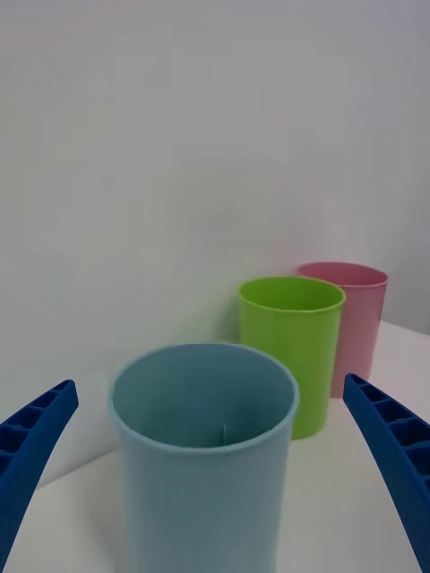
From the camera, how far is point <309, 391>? 0.529 m
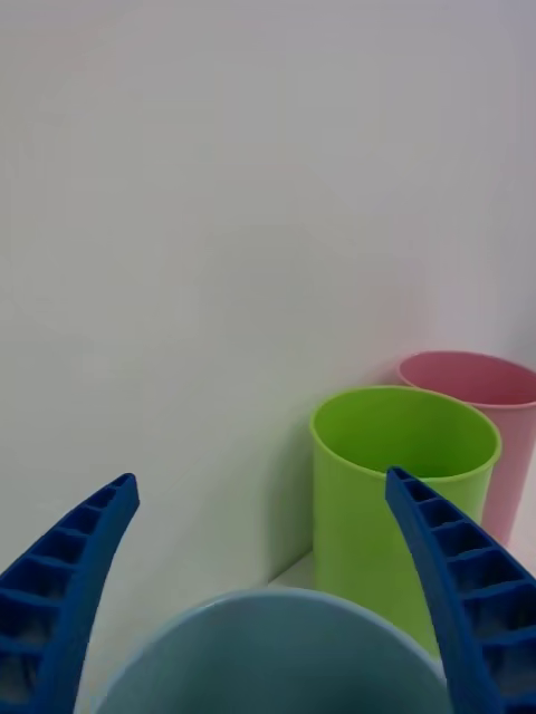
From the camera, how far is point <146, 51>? 0.273 m
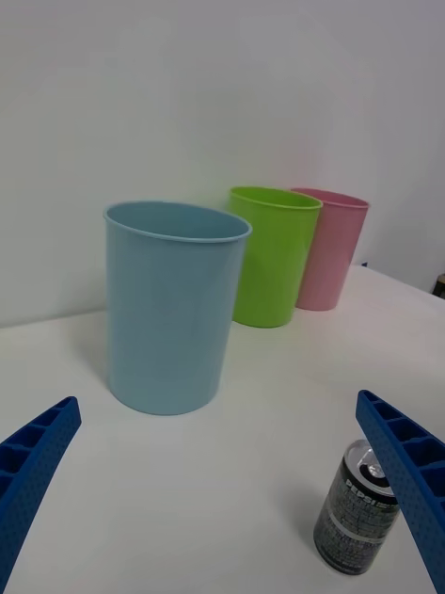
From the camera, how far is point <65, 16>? 0.454 m
